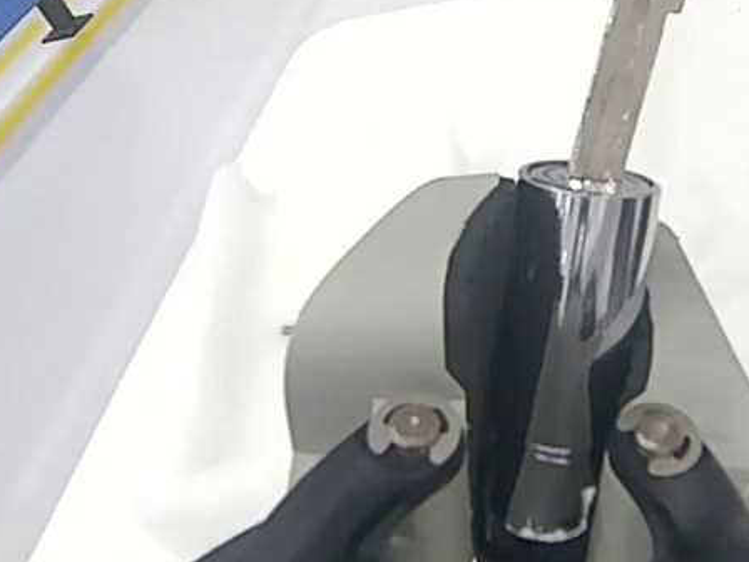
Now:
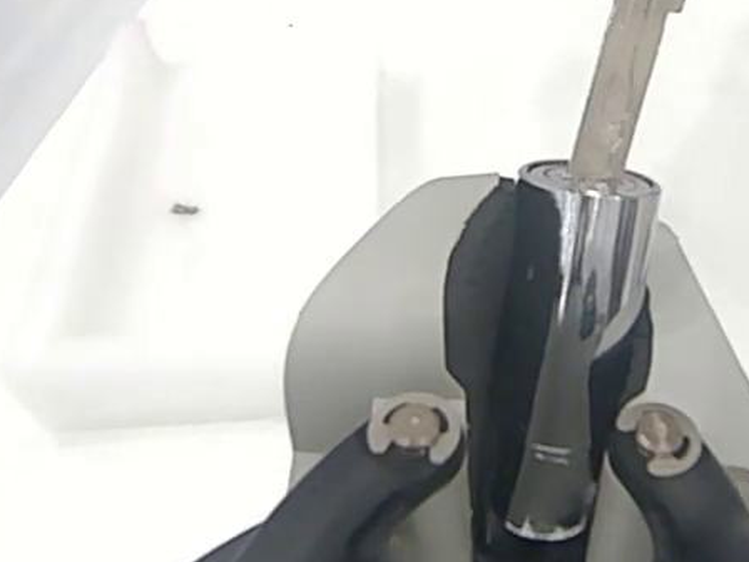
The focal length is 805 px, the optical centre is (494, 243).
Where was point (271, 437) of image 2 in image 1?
hidden
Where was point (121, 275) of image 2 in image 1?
[240, 400]
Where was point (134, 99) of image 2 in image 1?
[237, 233]
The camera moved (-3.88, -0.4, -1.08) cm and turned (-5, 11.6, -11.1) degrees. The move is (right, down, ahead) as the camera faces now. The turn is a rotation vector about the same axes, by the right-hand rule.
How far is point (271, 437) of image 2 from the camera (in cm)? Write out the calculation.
Match in image 1: hidden, so can't triangulate
Depth by eye: about 36.7 cm
